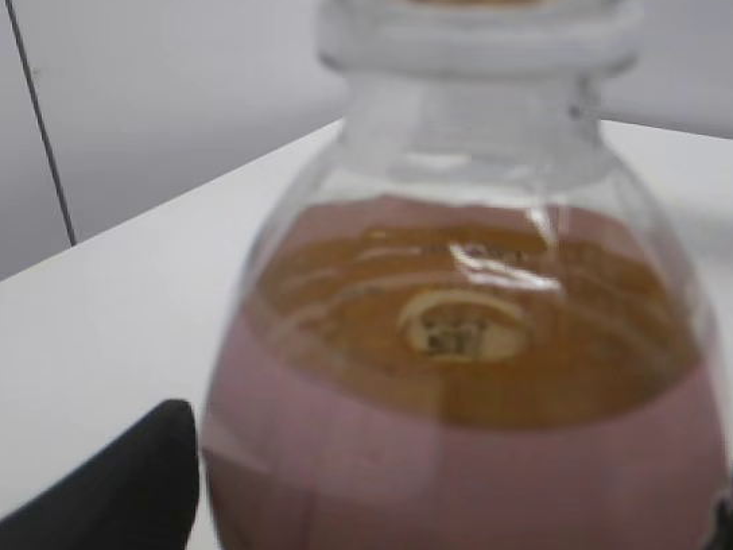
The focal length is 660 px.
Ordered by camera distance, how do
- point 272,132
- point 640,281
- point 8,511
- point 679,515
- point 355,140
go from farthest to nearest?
1. point 272,132
2. point 355,140
3. point 640,281
4. point 8,511
5. point 679,515

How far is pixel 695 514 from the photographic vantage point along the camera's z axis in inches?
3.48

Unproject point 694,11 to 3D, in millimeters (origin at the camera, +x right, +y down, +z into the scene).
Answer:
(292, -234, 578)

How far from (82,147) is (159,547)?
1.500 feet

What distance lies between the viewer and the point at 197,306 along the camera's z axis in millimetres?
381

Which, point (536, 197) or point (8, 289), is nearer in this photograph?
point (8, 289)

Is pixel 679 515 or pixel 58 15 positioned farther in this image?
pixel 58 15

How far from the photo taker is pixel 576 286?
0.385 metres

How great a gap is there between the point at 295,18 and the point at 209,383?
1.393 ft

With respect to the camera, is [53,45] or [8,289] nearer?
[8,289]

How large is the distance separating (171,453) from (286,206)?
0.381 m

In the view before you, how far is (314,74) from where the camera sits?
669mm

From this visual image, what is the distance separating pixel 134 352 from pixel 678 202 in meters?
0.382

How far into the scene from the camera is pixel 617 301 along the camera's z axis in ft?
1.224

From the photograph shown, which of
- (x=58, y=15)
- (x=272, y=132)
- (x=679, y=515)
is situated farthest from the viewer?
(x=272, y=132)

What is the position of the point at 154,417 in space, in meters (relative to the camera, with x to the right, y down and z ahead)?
(-0.035, 0.023, 0.111)

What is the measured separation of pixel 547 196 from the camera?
48.4cm

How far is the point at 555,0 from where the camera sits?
2.069 feet

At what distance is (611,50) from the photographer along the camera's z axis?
63.2 cm

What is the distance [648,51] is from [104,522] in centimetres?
64.9

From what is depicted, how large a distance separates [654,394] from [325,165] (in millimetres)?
321

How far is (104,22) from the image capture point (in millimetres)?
485

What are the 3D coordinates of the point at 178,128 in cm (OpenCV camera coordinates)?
(-15.8, -12.3, 56.1)
